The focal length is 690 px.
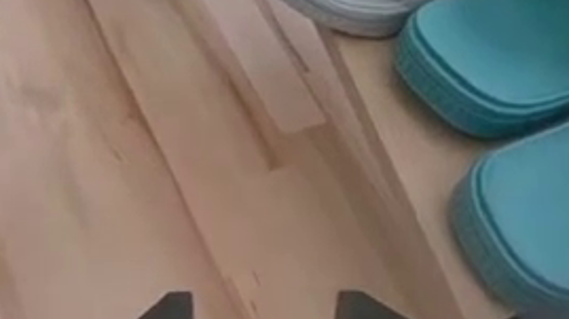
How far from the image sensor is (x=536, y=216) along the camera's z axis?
0.300 m

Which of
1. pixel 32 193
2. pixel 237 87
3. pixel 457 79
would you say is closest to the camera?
pixel 457 79

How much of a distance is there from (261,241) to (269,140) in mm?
87

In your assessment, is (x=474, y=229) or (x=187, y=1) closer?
(x=474, y=229)

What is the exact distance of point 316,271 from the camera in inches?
18.17

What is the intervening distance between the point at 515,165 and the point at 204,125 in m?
0.254

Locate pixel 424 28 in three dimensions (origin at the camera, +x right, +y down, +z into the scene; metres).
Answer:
(0.065, -0.062, 0.338)

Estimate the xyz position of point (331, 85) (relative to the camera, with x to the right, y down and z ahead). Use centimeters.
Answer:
(3.6, -5.9, 56.1)

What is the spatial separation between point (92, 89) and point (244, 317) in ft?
0.673

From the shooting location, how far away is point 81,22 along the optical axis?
531mm

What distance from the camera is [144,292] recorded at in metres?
0.420

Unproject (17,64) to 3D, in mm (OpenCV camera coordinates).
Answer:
(-199, -71, 491)

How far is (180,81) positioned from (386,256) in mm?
202

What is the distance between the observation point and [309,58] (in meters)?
0.574

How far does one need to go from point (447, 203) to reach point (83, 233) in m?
0.236

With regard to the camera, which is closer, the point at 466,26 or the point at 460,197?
the point at 460,197

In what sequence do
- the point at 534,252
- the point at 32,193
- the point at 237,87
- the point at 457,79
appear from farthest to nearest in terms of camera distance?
the point at 237,87 → the point at 32,193 → the point at 457,79 → the point at 534,252

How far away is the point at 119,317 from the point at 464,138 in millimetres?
226

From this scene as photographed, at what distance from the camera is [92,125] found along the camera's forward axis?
1.573ft

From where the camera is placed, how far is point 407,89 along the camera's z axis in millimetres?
352

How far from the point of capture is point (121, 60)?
20.46 inches

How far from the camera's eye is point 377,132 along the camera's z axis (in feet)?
1.102

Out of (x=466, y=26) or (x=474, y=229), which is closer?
(x=474, y=229)
